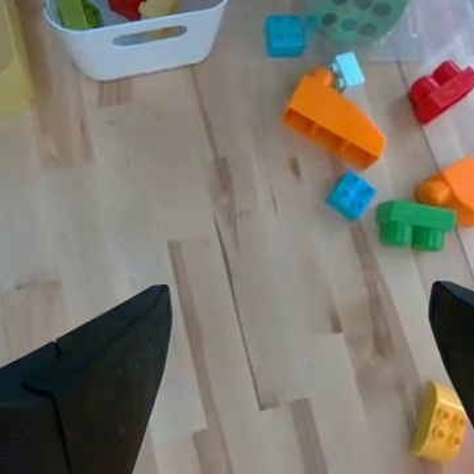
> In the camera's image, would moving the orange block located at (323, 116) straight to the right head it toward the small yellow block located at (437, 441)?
Yes
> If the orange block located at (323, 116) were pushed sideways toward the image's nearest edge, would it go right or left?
Right
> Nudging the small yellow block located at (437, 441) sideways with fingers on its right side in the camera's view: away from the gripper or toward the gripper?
Toward the gripper
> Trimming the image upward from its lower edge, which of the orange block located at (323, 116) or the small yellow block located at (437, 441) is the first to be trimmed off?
The small yellow block
